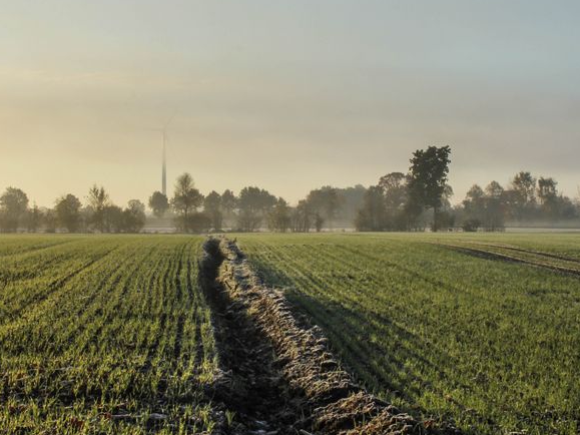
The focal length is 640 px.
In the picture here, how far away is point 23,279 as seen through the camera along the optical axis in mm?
26612

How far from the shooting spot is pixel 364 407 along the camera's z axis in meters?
10.2

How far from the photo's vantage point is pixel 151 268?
32887 millimetres

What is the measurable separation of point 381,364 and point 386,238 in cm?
5768

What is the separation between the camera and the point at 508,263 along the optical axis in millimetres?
37590

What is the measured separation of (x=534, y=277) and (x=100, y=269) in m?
20.7

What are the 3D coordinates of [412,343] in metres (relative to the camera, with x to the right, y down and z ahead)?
(2.91, 2.99, 15.20)

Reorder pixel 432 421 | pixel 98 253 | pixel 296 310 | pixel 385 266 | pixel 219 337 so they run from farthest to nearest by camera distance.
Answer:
pixel 98 253 → pixel 385 266 → pixel 296 310 → pixel 219 337 → pixel 432 421

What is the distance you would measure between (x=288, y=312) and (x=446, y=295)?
6.98m

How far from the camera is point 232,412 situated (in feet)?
35.4

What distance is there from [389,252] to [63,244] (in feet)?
90.9

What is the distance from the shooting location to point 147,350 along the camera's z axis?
1425 centimetres

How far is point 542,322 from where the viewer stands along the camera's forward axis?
17.9 m

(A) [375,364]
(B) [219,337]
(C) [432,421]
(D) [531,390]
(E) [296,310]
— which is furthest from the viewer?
(E) [296,310]

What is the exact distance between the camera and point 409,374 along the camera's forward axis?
12.5 metres

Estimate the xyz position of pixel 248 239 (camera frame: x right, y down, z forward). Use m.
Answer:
(-4.58, 2.40, 71.40)

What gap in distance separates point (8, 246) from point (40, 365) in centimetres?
3757

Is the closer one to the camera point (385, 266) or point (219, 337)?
point (219, 337)

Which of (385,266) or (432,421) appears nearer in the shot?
(432,421)

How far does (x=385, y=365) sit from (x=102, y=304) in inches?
421

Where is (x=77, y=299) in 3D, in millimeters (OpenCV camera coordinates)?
(-6994, 2686, 21176)

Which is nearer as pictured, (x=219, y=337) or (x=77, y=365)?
(x=77, y=365)

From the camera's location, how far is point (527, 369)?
12.6 metres
